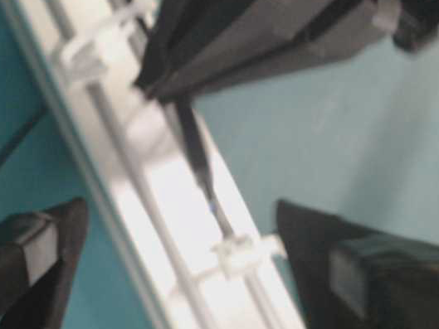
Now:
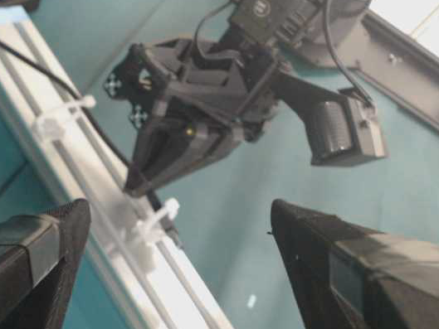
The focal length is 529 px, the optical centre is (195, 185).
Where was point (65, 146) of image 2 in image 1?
[107, 93]
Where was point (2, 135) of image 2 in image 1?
[7, 57]
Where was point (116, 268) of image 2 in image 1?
[176, 327]
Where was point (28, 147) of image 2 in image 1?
[47, 86]
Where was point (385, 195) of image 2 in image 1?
out of view
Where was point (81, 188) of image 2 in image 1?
[130, 173]
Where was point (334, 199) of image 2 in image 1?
out of view
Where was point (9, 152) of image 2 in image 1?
[17, 90]
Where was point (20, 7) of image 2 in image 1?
out of view
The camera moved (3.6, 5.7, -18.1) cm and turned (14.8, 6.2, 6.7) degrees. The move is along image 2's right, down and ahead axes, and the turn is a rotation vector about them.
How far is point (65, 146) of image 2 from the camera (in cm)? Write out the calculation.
Same point in image 1: (107, 93)
Lens distortion: small
Corrected for the turn = (107, 93) rotated by (-14.8, -6.2, -6.7) degrees = (45, 244)
Parallax in y = 244 - 146 = 98 px
Pixels from centre = 244 - 185 = 59 px
Depth = (focal length · move down - pixels from centre · move ahead) / parallax = (529 · 5.7 - 59 · (-18.1)) / 98 = (3015.3 - (-1067.9)) / 98 = 4083.2 / 98 = 41.7 cm
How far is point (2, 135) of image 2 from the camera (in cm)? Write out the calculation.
Same point in image 1: (7, 57)
Lens distortion: small
Corrected for the turn = (7, 57) rotated by (-14.8, -6.2, -6.7) degrees = (-61, 220)
Parallax in y = 220 - 135 = 85 px
Pixels from centre = 220 - 185 = 35 px
Depth = (focal length · move down - pixels from centre · move ahead) / parallax = (529 · 5.7 - 35 · (-18.1)) / 85 = (3015.3 - (-633.5)) / 85 = 3648.8 / 85 = 42.9 cm
